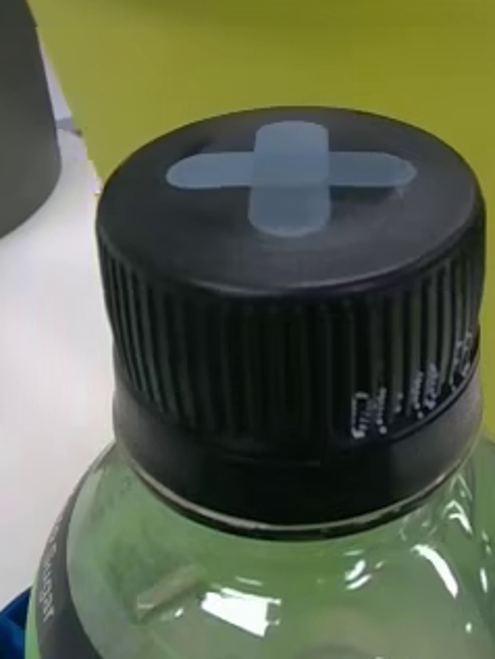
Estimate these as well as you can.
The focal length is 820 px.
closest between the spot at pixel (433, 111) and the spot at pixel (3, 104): the spot at pixel (433, 111)
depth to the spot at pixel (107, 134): 18.7 centimeters
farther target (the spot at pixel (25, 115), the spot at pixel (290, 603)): the spot at pixel (25, 115)
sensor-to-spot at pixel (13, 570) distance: 31.0 centimeters
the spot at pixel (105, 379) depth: 37.1 centimeters
